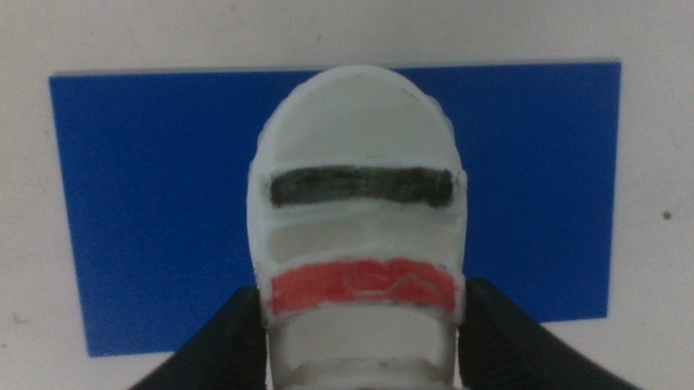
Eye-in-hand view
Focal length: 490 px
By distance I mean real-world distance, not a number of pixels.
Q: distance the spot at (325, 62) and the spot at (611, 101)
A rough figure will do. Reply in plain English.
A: Going straight from the spot at (325, 62) to the spot at (611, 101) covers 10 cm.
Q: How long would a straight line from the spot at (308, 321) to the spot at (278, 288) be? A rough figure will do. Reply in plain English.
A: The spot at (308, 321) and the spot at (278, 288) sit about 1 cm from each other.
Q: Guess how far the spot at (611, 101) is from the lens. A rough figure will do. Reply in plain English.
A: The scene depth at the spot at (611, 101) is 18 cm.
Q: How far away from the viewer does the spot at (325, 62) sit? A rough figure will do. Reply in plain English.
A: The spot at (325, 62) has a depth from the camera of 17 cm.
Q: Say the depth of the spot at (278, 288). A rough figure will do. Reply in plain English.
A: Looking through the camera, the spot at (278, 288) is about 11 cm away.
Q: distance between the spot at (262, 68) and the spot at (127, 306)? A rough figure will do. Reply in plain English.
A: The actual distance between the spot at (262, 68) and the spot at (127, 306) is close to 10 cm.
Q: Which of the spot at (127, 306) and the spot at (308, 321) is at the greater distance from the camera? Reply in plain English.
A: Of the pair the spot at (127, 306) and the spot at (308, 321), the one farther out is the spot at (127, 306).
